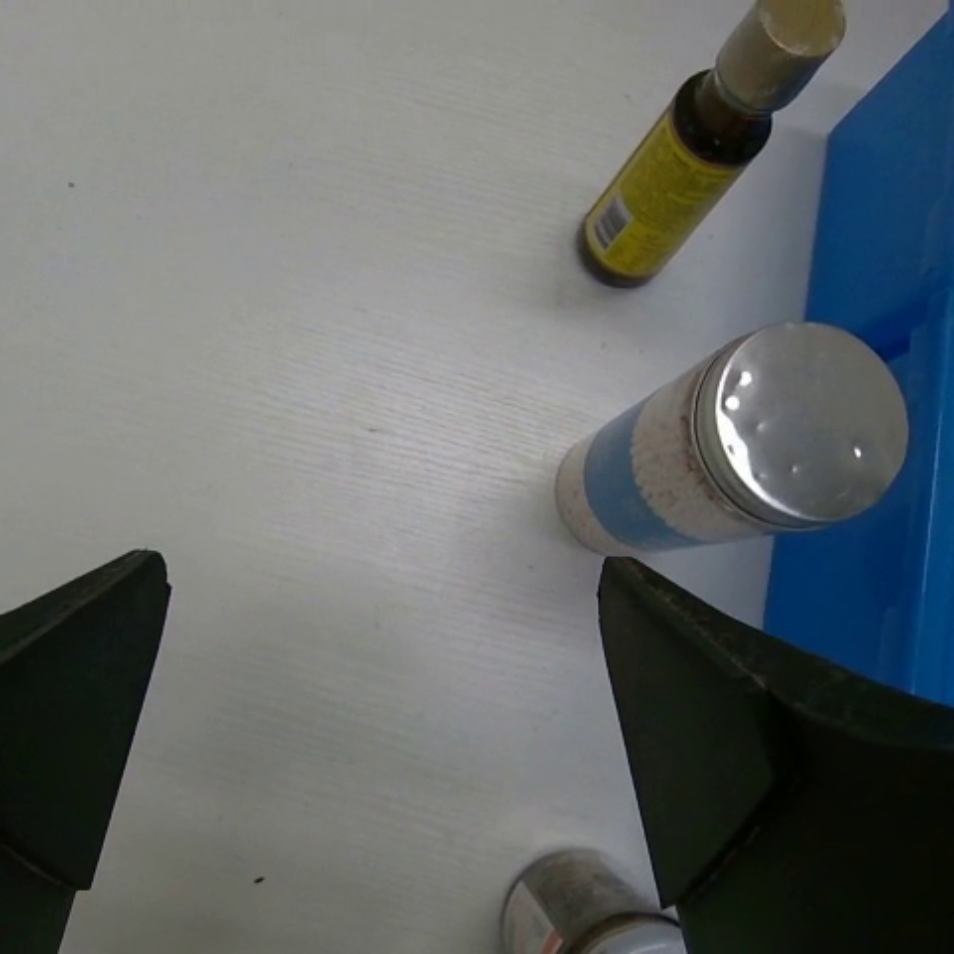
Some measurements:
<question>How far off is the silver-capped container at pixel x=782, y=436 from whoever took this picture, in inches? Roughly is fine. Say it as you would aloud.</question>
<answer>Eight inches</answer>
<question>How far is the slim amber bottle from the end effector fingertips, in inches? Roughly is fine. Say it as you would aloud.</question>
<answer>Eight inches</answer>
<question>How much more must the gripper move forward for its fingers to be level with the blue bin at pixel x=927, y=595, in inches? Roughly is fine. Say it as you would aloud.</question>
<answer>Two inches</answer>
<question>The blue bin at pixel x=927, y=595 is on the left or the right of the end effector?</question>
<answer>Right</answer>
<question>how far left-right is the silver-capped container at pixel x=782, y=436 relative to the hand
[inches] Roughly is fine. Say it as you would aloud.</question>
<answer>Four inches right</answer>
